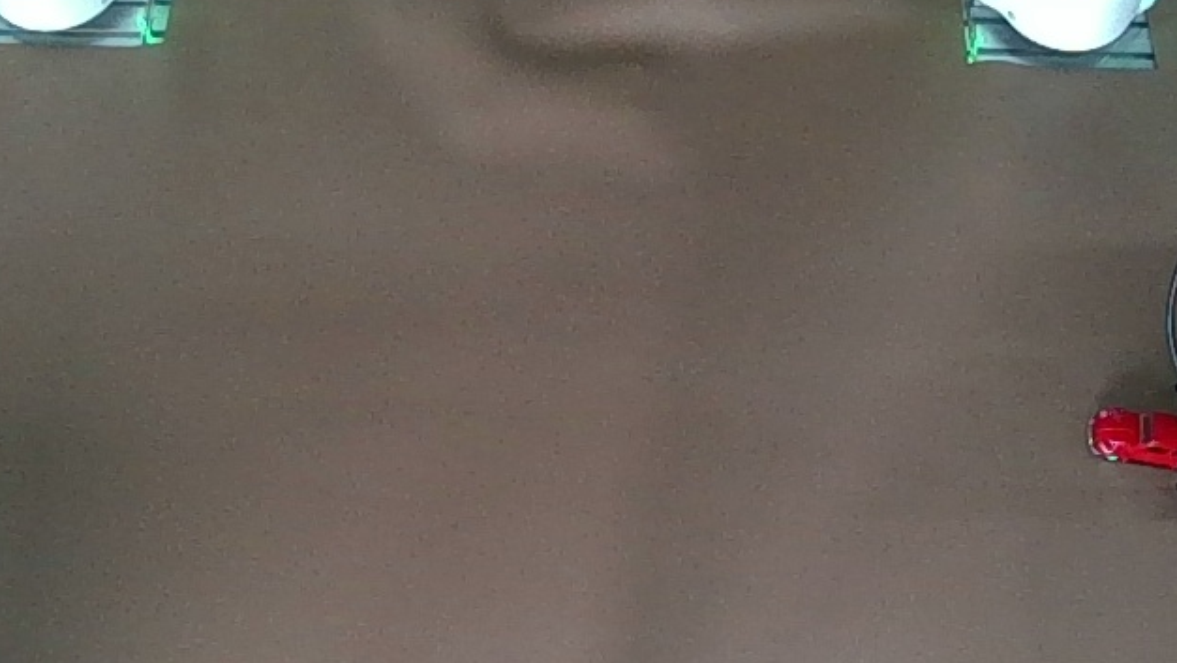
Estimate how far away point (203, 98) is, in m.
1.230
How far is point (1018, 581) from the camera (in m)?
1.073
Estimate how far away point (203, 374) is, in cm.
113.7
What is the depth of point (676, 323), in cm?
115.1
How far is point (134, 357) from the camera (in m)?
1.142
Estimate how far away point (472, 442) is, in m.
1.116
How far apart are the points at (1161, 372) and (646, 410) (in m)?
0.480
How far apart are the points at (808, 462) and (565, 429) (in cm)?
22.1
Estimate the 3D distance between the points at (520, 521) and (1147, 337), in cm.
61.0
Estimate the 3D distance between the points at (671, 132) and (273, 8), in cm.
43.3
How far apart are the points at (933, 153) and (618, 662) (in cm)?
59.6
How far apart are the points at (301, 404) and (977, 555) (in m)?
0.622
